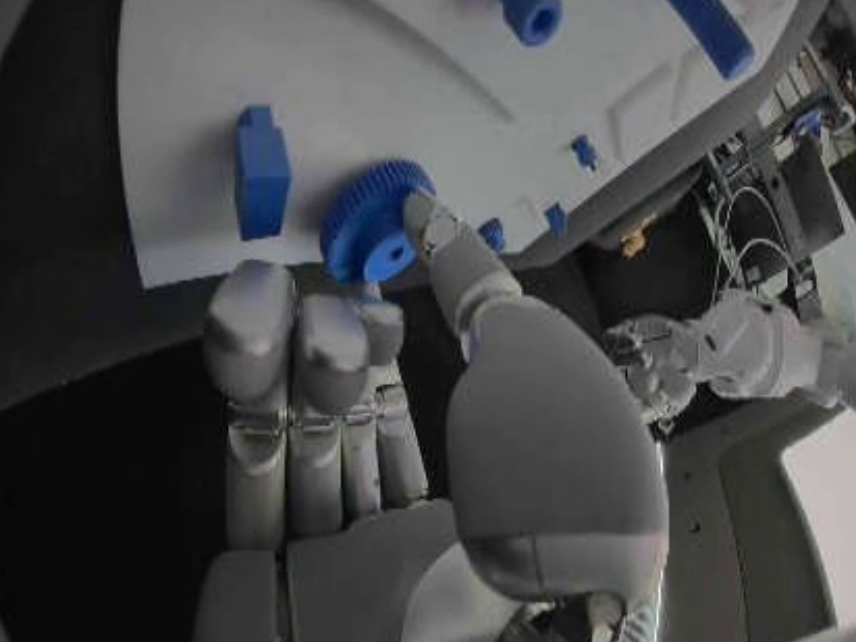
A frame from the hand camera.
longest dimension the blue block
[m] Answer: Approx. 0.031 m.
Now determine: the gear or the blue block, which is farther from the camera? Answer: The gear.
